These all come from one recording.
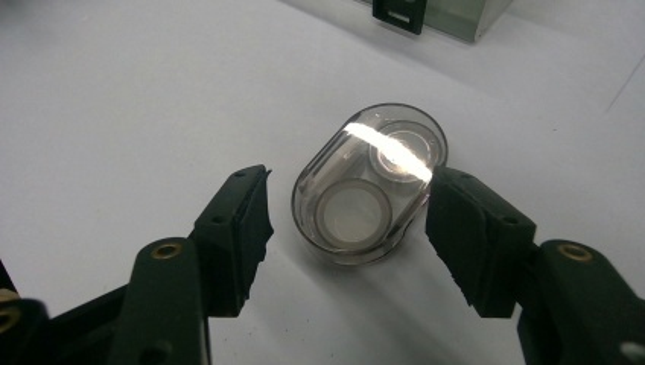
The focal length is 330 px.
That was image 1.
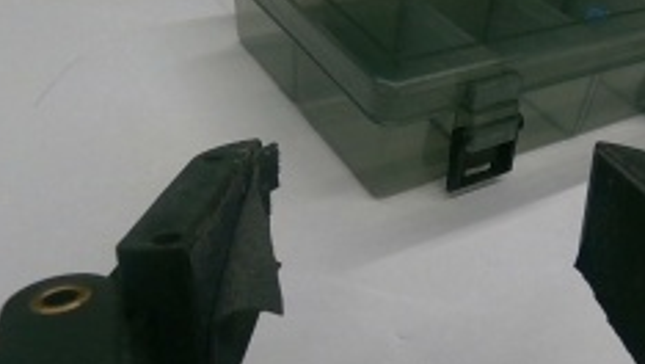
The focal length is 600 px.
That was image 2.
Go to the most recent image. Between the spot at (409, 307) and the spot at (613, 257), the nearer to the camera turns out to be the spot at (613, 257).
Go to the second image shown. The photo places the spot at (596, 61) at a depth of 31.6 cm.
